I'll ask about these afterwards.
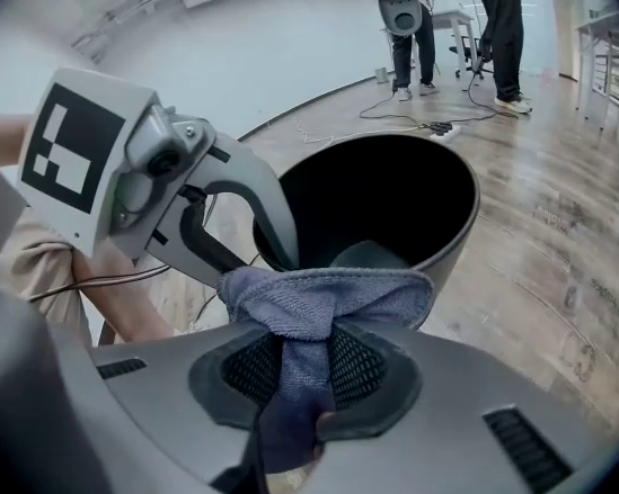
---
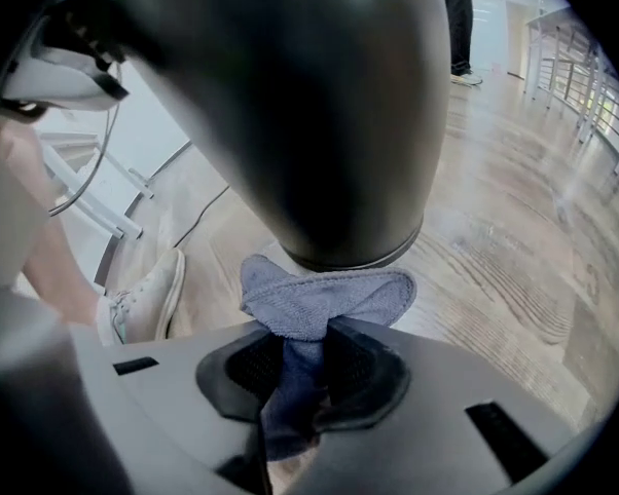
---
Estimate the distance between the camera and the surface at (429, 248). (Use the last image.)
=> roughly 0.154 meters
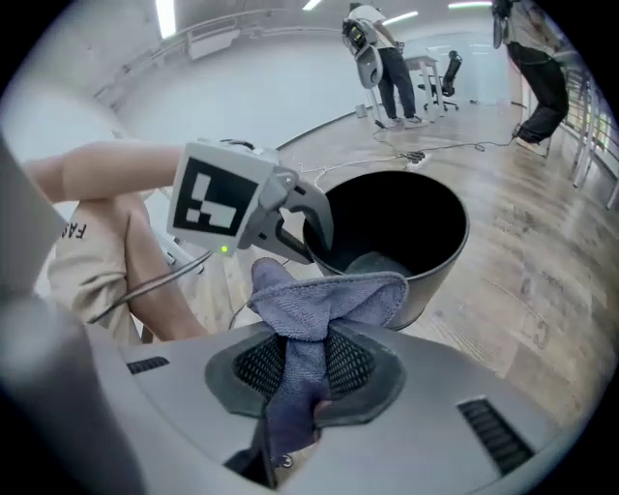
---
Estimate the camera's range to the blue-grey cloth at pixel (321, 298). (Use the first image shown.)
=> roughly 0.089 meters
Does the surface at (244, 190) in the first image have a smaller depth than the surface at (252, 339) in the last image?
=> no
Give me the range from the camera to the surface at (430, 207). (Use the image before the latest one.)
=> roughly 0.176 meters
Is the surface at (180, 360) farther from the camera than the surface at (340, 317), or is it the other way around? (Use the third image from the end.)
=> the surface at (340, 317)
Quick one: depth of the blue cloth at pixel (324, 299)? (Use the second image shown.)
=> roughly 0.088 meters
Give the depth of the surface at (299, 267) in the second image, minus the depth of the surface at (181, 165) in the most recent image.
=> 0.134 meters
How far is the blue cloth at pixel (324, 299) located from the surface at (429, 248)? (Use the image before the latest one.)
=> roughly 0.148 meters
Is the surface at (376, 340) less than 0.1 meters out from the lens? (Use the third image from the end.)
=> yes
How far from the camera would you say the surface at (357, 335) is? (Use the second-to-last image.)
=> roughly 0.070 meters
